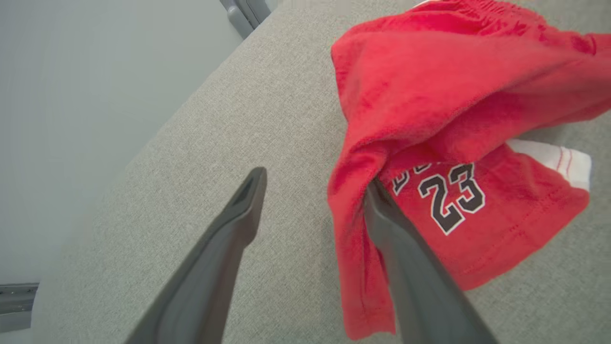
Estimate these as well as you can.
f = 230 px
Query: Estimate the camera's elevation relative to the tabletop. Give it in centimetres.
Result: 17.9
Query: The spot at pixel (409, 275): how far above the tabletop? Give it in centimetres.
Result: 10.3
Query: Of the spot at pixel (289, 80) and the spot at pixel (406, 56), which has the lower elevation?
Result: spot at pixel (289, 80)
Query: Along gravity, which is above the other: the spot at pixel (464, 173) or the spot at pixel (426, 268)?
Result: spot at pixel (426, 268)
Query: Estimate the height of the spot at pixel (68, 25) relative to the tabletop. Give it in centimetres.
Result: 7.7
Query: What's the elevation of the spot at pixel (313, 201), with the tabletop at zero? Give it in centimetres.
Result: 0.0
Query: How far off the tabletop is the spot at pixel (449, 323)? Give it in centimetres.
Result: 11.0
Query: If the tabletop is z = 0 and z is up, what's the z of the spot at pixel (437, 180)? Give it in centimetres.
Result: 3.5
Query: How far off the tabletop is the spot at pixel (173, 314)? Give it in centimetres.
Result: 13.2
